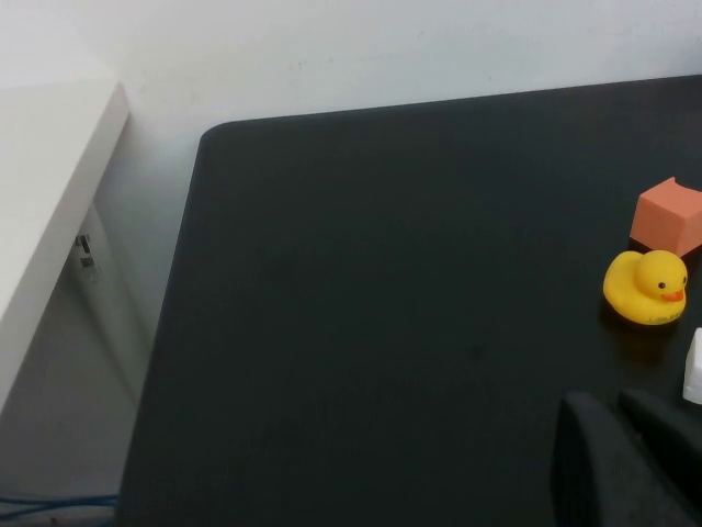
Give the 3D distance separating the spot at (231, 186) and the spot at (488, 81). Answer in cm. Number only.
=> 30.7
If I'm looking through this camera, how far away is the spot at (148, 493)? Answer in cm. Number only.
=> 36.1
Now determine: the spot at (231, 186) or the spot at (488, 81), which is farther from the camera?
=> spot at (488, 81)
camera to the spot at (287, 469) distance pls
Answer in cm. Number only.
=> 36.7
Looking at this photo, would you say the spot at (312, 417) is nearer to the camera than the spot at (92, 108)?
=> Yep
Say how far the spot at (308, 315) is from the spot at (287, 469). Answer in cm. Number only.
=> 12.5
